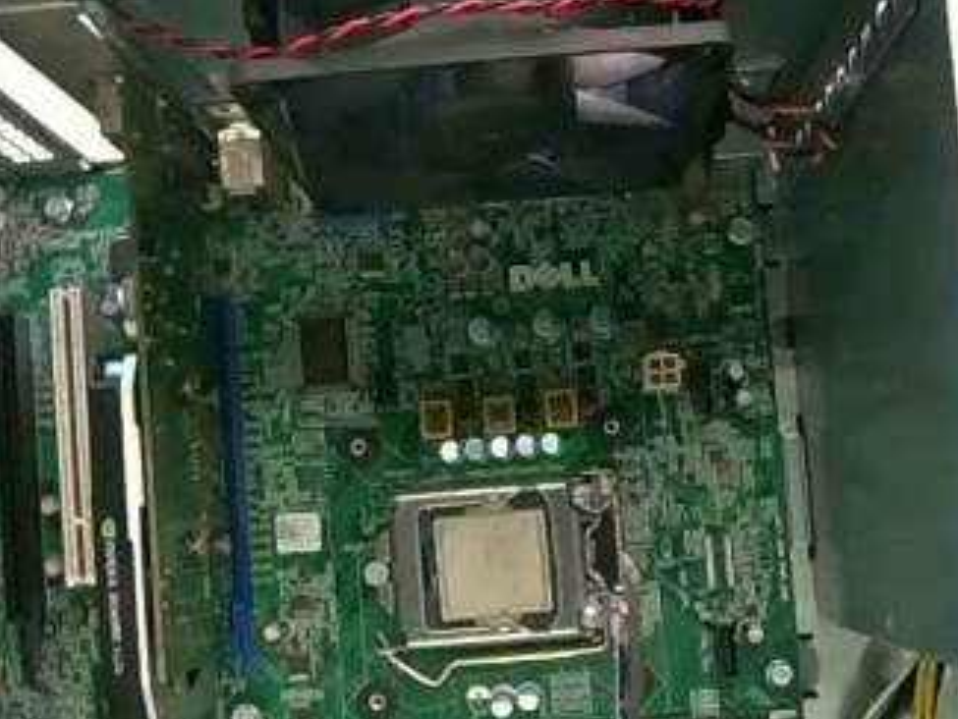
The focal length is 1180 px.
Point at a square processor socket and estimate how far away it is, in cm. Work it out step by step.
Position in the image: (490, 561)
Opposite edges: (395, 572), (583, 562)
Apparent span = √((583 - 395)² + (572 - 562)²) = 188 px
Real span ≈ 5.5 cm
Depth = focal length × real span / apparent span = 1180 × 5.5 / 188 = 34.5 cm
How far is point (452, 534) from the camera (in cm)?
34.0
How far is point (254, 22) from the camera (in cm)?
20.9
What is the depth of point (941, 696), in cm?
35.3
